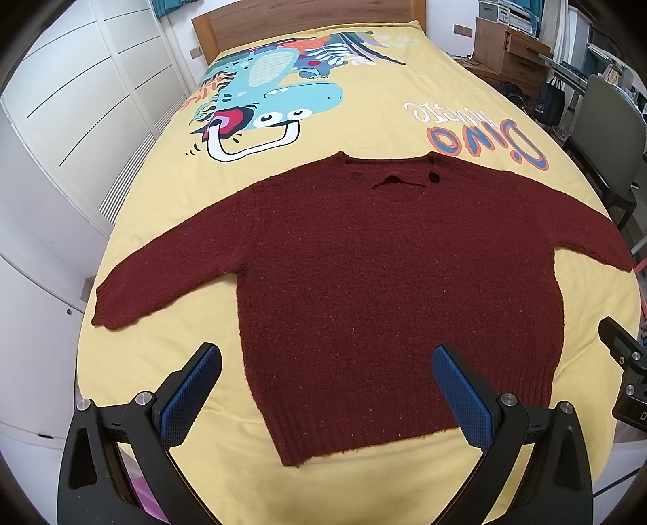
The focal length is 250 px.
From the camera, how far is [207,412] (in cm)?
28.6

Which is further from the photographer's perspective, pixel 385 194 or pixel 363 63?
pixel 363 63

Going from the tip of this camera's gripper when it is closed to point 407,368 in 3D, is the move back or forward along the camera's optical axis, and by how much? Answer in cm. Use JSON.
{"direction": "forward", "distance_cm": 14.8}

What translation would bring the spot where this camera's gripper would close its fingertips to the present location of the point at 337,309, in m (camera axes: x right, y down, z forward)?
(0.015, 0.012, 0.191)

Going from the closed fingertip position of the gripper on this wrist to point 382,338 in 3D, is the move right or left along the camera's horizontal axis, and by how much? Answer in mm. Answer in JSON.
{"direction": "right", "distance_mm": 70}

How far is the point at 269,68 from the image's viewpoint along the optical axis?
0.867m

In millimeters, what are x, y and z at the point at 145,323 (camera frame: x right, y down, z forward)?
(-329, 91, 361)

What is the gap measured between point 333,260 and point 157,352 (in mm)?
331

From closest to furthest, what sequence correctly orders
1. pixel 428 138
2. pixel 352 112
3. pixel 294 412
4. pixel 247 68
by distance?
pixel 294 412, pixel 428 138, pixel 352 112, pixel 247 68

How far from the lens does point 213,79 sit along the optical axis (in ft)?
3.002

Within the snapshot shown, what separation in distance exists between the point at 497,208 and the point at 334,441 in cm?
44.0

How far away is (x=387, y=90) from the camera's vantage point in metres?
0.613

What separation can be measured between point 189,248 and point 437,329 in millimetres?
415

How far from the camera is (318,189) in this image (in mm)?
409

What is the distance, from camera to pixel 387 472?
0.227m

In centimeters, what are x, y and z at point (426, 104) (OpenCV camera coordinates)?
(28.6, -48.4, 54.9)

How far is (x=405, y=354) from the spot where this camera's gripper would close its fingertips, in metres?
0.195

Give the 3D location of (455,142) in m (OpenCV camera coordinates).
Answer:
(0.291, -0.296, 0.449)

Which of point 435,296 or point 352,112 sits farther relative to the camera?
point 352,112

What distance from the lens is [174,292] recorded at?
1.196 ft

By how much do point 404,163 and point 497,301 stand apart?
0.293 m

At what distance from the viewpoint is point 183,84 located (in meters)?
1.282

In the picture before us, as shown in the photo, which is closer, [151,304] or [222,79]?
[151,304]

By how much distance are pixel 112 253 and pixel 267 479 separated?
63.2cm

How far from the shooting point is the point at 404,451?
238 millimetres

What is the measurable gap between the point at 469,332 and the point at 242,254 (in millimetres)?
345

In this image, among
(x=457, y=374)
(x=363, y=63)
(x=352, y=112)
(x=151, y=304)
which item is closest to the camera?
(x=457, y=374)
